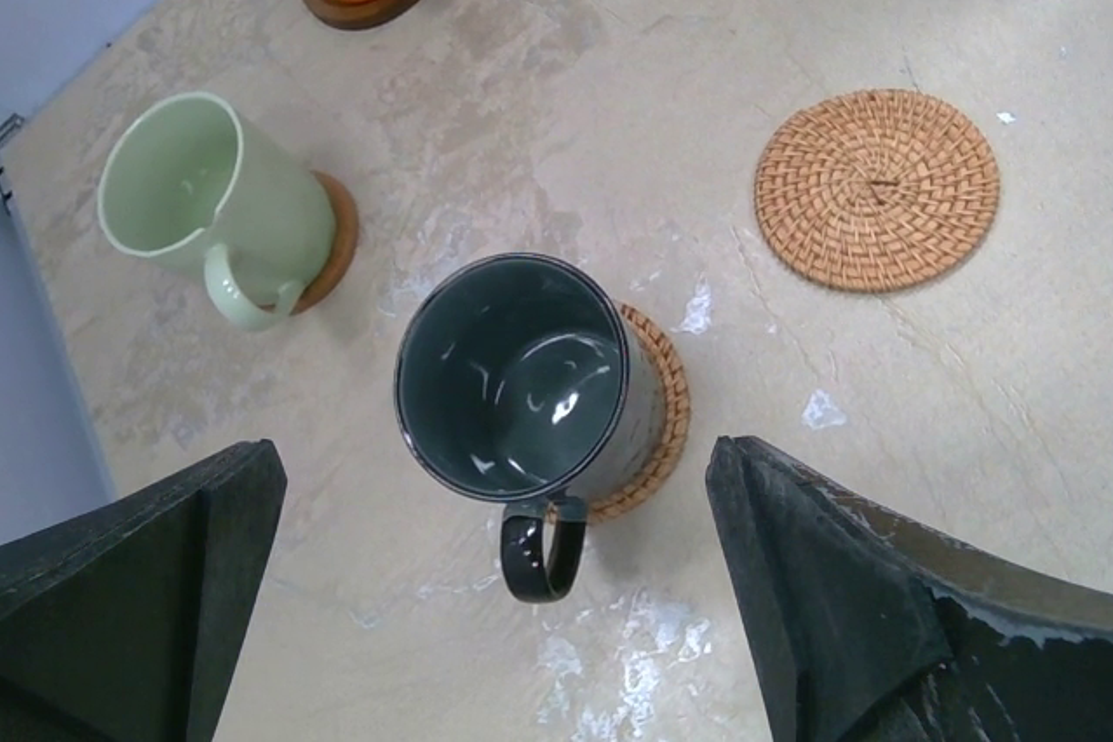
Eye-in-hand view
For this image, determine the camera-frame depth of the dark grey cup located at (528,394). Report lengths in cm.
34.8 cm, roughly.
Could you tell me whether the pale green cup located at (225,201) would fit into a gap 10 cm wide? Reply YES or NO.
YES.
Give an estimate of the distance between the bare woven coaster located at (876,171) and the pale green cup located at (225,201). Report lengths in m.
Just about 0.292 m.
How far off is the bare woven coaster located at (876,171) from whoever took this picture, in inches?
Looks like 12.9 in.
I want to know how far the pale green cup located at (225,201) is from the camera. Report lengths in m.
The camera is 0.339 m from the pale green cup located at (225,201).
